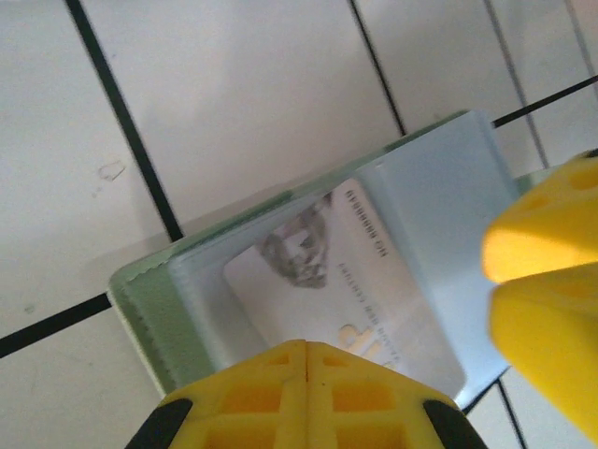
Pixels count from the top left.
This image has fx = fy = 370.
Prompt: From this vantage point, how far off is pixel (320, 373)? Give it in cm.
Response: I'd estimate 7.4 cm.

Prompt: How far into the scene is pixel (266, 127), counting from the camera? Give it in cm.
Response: Close to 11.9 cm.

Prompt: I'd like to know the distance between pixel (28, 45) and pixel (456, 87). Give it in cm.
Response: roughly 16.4 cm

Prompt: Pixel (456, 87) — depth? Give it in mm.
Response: Its depth is about 172 mm.

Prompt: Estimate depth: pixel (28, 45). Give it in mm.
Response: I'd estimate 89 mm.

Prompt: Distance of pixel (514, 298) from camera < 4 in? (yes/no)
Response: yes

